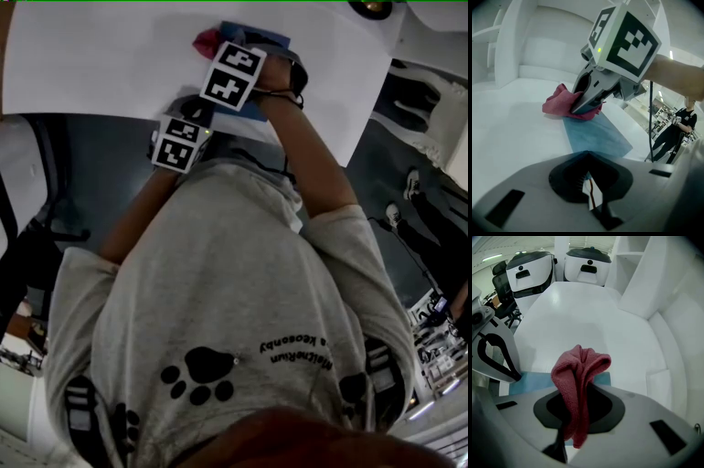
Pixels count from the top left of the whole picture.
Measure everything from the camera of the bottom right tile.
<question>So how far away from us is the red cloth at 580,371 in this picture? Answer in a sentence.</question>
<answer>Along the camera's viewing axis, the red cloth at 580,371 is 9.5 cm out.</answer>
<question>So how far away from us is the spot at 562,317 in this picture? Answer in a sentence.</question>
<answer>Along the camera's viewing axis, the spot at 562,317 is 18.8 cm out.</answer>
<question>So how far away from us is the spot at 525,342 in this picture? Answer in a sentence.</question>
<answer>Along the camera's viewing axis, the spot at 525,342 is 13.4 cm out.</answer>
<question>So how far away from us is the spot at 554,312 in this picture? Answer in a sentence.</question>
<answer>Along the camera's viewing axis, the spot at 554,312 is 18.9 cm out.</answer>
